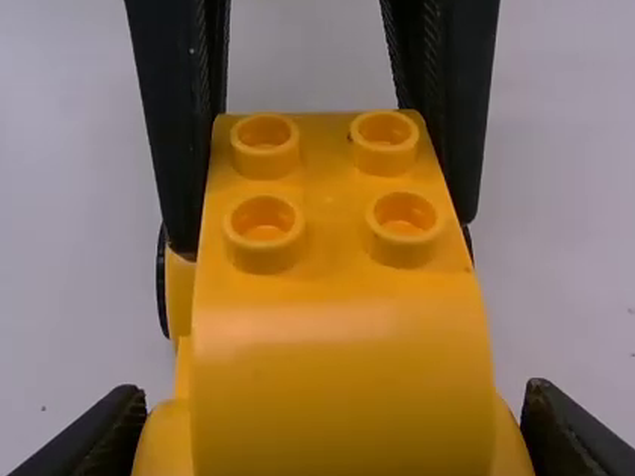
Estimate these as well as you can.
Between the surface at (58,269) and the surface at (508,67), the lens is nearest to the surface at (58,269).
The camera sees the surface at (12,165) at a depth of 16.4cm.
Between the surface at (434,312) and the surface at (622,290), the more distant from the lens is the surface at (622,290).
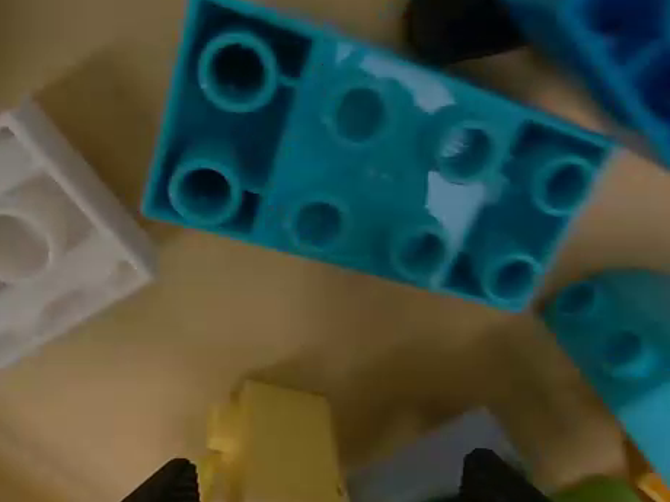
Between the surface at (66,296) and the surface at (229,9), the lens is nearest to the surface at (229,9).
The camera sees the surface at (578,191) at a depth of 8.9cm.
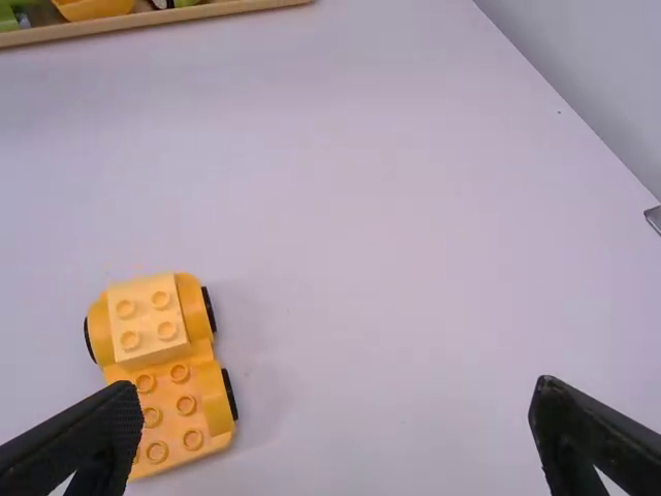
Between the pale yellow block seen at (148,317) and the surface at (279,227), the lens is nearest to the pale yellow block seen at (148,317).
The camera sees the surface at (402,151) at a depth of 33.2cm.
